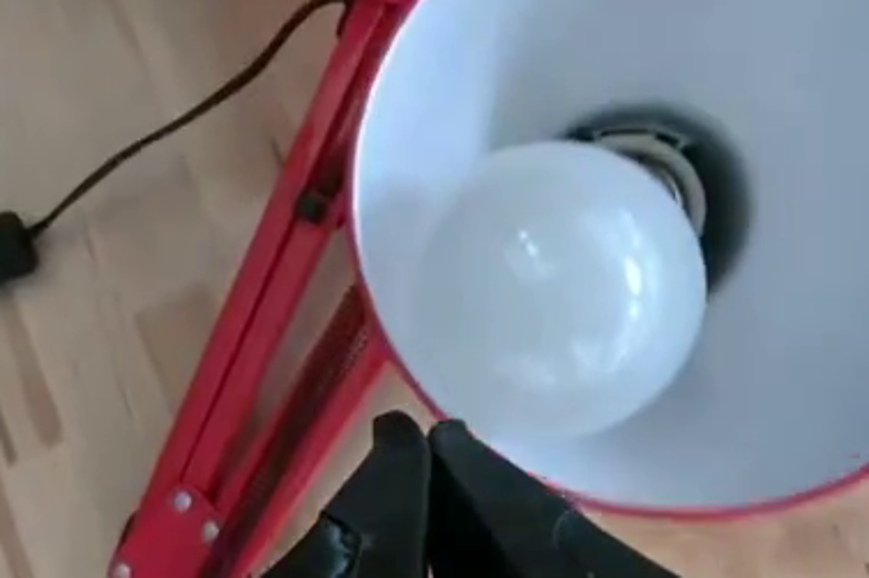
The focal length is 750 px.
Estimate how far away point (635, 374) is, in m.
0.139
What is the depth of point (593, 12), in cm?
14.9
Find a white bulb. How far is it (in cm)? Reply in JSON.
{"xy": [561, 295], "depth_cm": 13.8}
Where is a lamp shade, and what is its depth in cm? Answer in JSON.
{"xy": [796, 54], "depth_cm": 14.3}
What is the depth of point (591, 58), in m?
0.154
